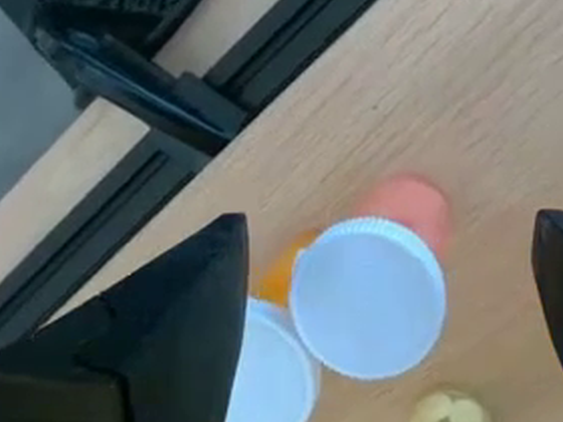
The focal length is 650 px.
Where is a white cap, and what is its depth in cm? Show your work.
Location: (366, 294)
Edge pixels: (367, 218), (367, 378)
Apparent size = 378 - 218 = 160 px
True size ~ 2.7 cm
Distance = focal length * true size / apparent size = 650 * 2.7 / 160 = 11.0 cm
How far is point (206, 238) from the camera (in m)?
0.095
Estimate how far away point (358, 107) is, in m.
0.169
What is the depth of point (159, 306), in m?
0.071
